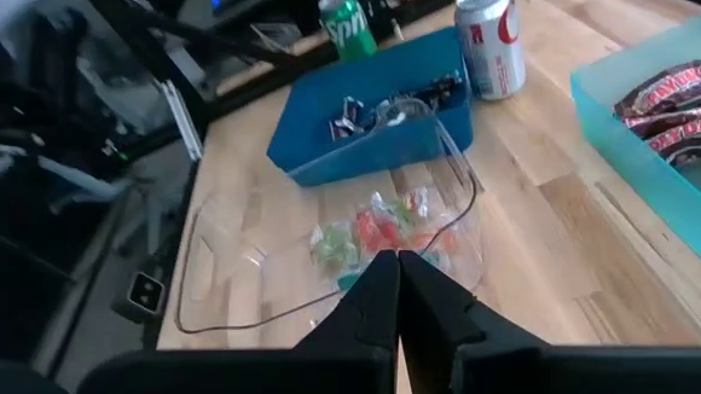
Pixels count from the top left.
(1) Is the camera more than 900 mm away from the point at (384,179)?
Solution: No.
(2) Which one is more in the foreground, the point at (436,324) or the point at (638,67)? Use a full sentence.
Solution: Depth-wise, of the point at (436,324) and the point at (638,67), the nearer is the point at (436,324).
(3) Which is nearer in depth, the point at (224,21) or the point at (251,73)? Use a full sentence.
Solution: In this photo, of the point at (224,21) and the point at (251,73), the one closer to the camera is the point at (251,73).
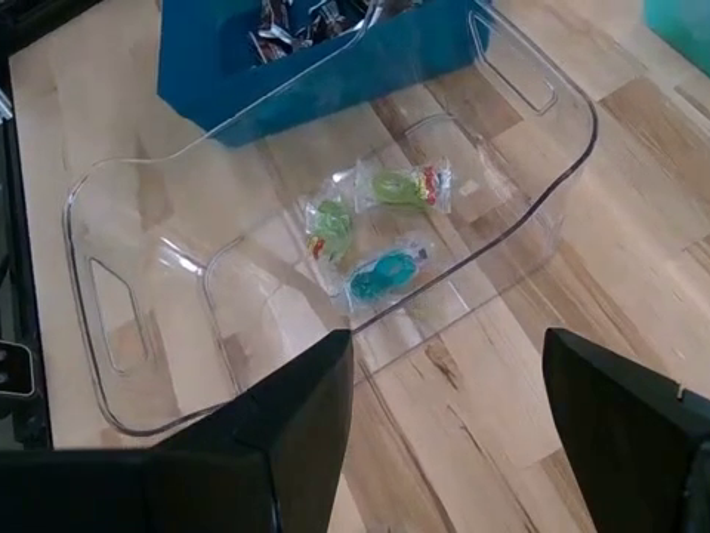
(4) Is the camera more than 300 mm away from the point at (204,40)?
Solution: Yes.
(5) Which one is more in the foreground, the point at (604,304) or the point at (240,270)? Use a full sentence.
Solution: Depth-wise, of the point at (604,304) and the point at (240,270), the nearer is the point at (604,304).
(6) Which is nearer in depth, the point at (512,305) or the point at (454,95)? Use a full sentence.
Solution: In this photo, of the point at (512,305) and the point at (454,95), the one closer to the camera is the point at (512,305).
